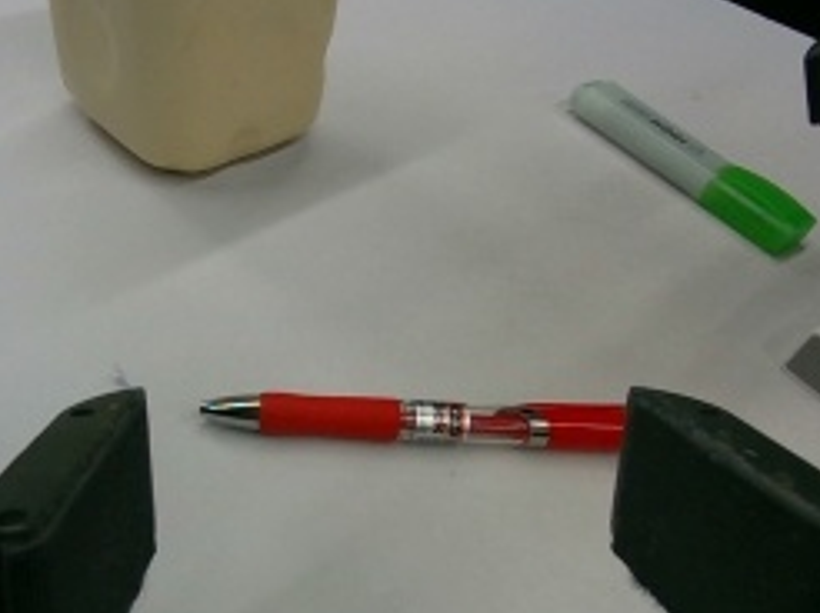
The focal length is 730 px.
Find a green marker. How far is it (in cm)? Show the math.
Position in the image: (731, 191)
Edges: (578, 90), (800, 238)
Size in pixels = √((800 − 578)² + (238 − 90)²) = 267 px
Actual size ≈ 11.9 cm
Distance from the camera = focal length × actual size / size in pixels = 730 × 11.9 / 267 = 32.5 cm
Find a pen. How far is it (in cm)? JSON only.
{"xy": [548, 424], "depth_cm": 20.6}
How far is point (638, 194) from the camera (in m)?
0.31
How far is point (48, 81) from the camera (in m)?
0.30
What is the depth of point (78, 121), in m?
0.29
